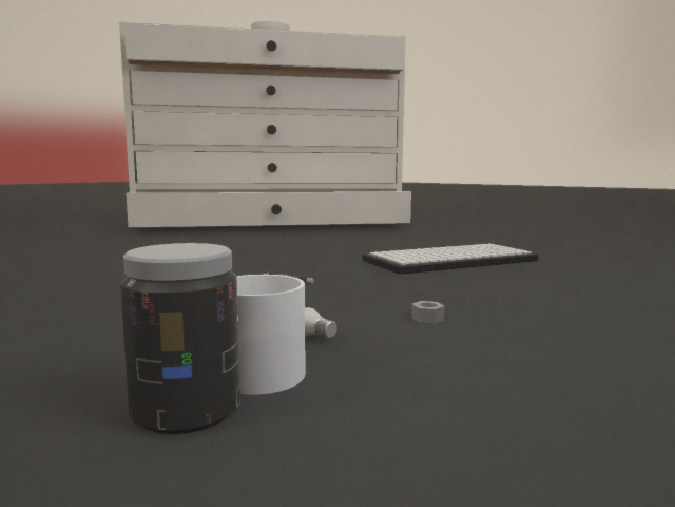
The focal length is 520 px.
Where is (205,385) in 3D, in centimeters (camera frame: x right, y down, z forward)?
(-8.6, 8.5, 33.7)

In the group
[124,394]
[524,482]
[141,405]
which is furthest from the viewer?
[124,394]

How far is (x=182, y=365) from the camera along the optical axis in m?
0.33

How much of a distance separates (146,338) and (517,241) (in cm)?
104.7

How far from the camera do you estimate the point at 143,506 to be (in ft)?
0.88

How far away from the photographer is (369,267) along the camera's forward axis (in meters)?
0.90

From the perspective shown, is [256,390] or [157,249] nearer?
[157,249]

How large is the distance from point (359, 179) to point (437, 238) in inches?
14.79

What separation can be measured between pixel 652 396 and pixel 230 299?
1.081 feet

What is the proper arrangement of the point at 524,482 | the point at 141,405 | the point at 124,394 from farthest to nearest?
the point at 124,394
the point at 141,405
the point at 524,482

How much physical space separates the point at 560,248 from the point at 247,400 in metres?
0.91

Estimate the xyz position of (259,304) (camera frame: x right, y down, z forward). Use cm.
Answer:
(-5.8, 3.8, 38.9)

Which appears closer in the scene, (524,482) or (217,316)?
(524,482)

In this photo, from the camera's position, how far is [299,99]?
1469mm

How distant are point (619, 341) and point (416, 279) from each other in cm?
33.0

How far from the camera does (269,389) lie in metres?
0.40

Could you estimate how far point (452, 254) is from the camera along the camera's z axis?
3.084 ft

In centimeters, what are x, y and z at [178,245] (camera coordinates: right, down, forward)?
(-11.5, -0.6, 37.4)

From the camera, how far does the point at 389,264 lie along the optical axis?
867mm

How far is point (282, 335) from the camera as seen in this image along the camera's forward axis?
0.40 meters

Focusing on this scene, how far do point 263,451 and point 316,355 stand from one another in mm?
167

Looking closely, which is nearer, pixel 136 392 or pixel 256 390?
pixel 136 392

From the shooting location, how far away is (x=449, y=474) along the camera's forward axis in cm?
29.8
